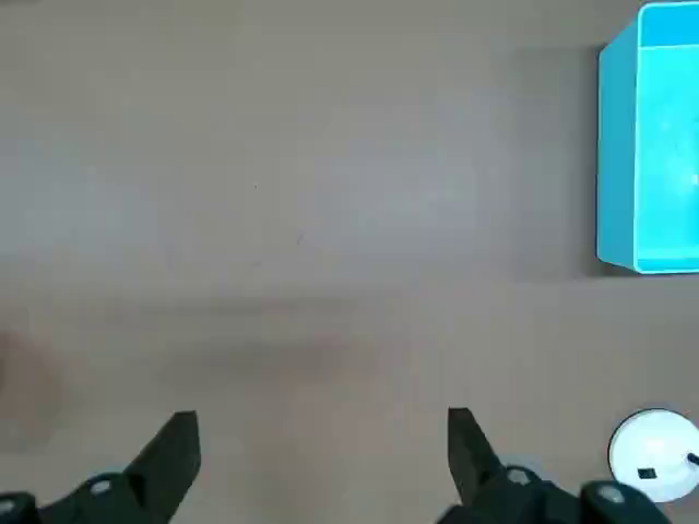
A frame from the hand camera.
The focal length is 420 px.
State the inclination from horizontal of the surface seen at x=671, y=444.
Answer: 3 deg
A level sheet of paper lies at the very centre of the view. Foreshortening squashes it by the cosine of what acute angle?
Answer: 3 deg
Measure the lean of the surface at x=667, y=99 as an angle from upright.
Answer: 89 deg
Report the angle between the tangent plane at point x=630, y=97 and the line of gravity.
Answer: 6 deg
